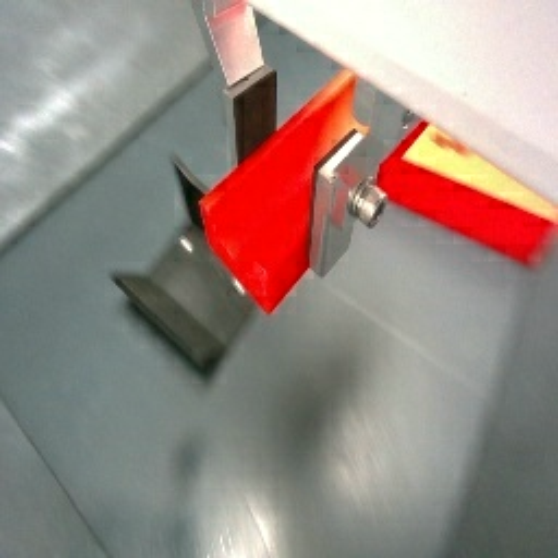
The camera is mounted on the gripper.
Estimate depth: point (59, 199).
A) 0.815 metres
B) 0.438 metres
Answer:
B)
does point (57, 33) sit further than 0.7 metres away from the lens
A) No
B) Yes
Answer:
A)
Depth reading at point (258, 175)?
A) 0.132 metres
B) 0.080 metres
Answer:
A)
